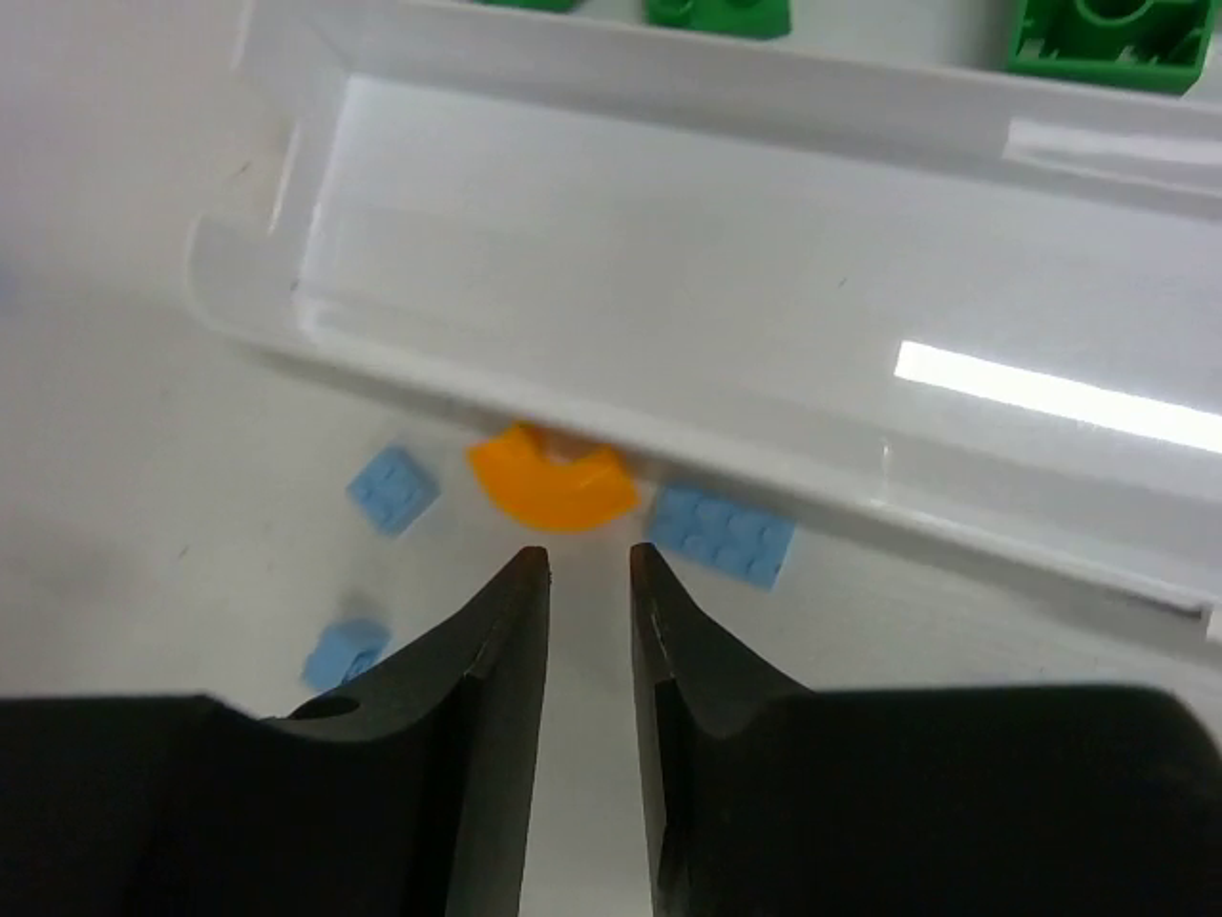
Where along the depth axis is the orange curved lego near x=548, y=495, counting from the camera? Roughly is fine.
Looks like 7 in.
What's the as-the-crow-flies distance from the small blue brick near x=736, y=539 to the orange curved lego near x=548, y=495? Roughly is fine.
My estimate is 2 in.
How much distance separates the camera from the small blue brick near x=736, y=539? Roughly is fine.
The camera is 7 in from the small blue brick near x=736, y=539.
